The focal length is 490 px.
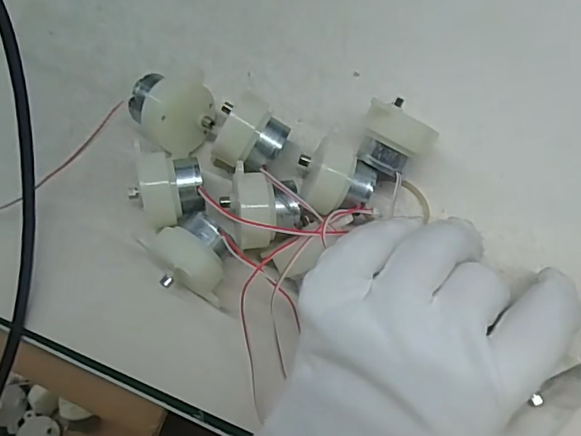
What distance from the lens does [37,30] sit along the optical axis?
0.26m

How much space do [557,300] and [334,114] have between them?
0.13 metres

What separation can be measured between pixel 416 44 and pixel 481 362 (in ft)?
0.51

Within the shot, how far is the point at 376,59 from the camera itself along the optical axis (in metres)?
0.24

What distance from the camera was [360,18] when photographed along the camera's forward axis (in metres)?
0.24

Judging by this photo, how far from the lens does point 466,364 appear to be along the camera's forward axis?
16.1cm

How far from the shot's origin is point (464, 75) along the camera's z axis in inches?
9.32

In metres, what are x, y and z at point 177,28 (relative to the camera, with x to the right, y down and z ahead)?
(-0.055, -0.094, 0.251)

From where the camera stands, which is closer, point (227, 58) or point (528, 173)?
point (528, 173)

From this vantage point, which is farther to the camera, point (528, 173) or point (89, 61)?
point (89, 61)

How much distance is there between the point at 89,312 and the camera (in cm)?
23.3

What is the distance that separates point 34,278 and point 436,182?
0.619 ft

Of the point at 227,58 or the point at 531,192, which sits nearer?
the point at 531,192

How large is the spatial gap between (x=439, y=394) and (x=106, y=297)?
155 mm

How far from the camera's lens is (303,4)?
0.807 ft

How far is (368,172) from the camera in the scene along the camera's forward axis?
0.21m

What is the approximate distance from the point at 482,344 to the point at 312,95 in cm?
13.8

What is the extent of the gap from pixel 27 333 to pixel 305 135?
15.6cm

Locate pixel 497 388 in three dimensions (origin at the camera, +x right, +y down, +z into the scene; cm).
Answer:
(6.9, 5.7, 15.9)

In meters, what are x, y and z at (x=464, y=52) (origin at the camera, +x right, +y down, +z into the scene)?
(0.086, -0.081, 0.238)

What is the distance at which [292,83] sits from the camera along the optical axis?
0.24m
